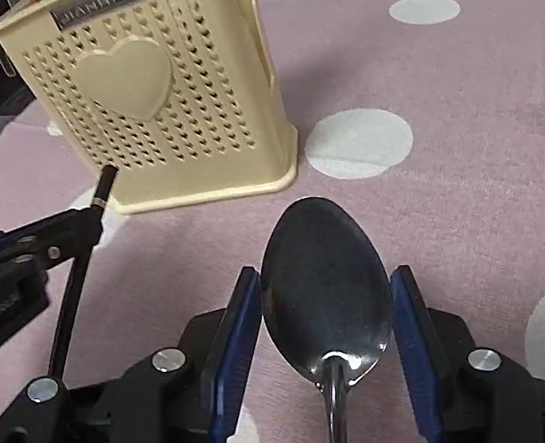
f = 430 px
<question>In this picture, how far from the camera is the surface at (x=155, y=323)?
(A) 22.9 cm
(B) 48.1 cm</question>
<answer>(A)</answer>
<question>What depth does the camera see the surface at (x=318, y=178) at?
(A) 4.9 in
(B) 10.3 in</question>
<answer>(B)</answer>
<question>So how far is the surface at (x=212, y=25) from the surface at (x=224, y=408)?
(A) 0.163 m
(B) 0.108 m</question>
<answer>(A)</answer>
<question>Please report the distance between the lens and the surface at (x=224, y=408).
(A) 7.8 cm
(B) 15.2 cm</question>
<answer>(A)</answer>
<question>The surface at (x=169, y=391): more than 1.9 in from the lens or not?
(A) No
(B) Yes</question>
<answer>(B)</answer>
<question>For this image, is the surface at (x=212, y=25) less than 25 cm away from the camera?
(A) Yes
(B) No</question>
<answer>(A)</answer>
